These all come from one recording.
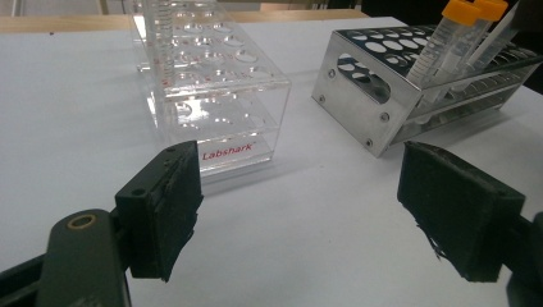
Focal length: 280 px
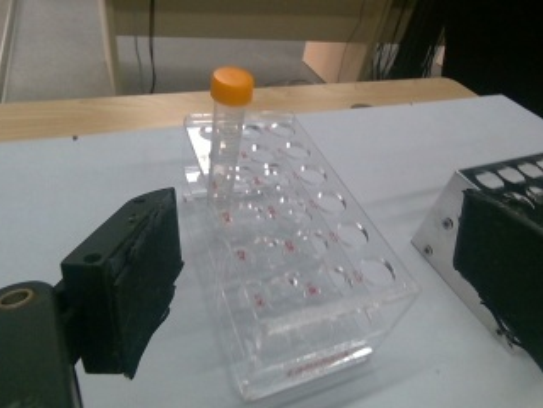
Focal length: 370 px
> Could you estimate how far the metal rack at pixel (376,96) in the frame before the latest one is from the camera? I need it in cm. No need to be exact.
24
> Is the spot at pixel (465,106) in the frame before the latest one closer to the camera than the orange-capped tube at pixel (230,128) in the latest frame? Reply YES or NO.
NO.
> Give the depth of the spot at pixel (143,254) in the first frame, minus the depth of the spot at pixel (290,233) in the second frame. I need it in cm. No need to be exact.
-12
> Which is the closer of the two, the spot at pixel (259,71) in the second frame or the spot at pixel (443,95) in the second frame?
spot at pixel (443,95) in the second frame
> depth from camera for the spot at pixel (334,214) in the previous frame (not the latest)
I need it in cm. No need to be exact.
20
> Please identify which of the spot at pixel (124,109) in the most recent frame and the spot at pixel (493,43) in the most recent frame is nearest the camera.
spot at pixel (124,109) in the most recent frame
